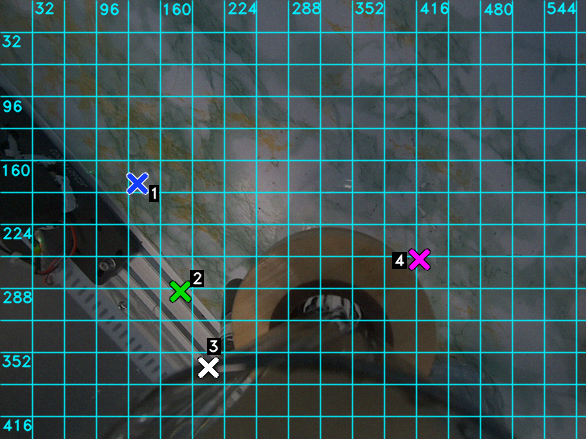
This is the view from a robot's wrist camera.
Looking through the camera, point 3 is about 0.081m away.
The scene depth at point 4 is 0.218m.
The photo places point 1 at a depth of 0.269m.
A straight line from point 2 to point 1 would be 0.116m long.
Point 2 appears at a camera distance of 0.292m.
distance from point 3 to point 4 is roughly 0.199m
